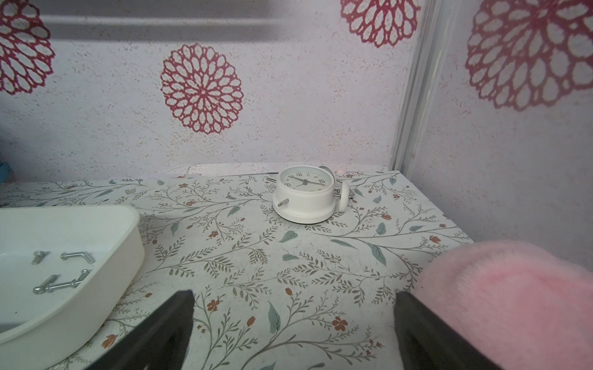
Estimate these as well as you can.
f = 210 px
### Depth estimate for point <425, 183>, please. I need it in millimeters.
Roughly 470mm.

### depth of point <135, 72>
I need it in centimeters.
Roughly 42.3cm.

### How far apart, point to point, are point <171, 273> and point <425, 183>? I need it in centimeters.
Roughly 49.4cm.

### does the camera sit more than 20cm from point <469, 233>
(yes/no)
Yes.

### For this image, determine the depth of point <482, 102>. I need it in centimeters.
Roughly 33.7cm.

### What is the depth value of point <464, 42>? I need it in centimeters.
Roughly 36.2cm.

